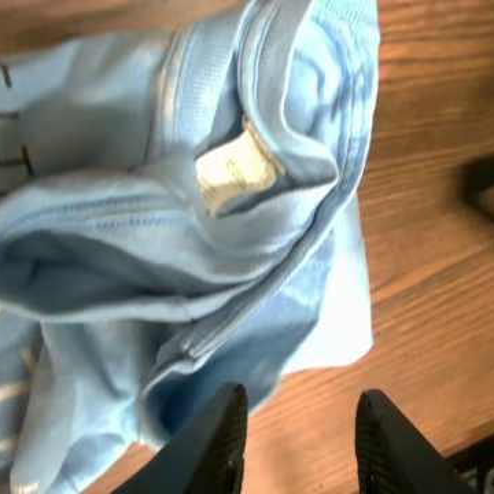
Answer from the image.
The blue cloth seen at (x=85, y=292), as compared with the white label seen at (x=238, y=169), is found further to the left in the image.
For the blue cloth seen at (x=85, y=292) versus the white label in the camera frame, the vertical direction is down.
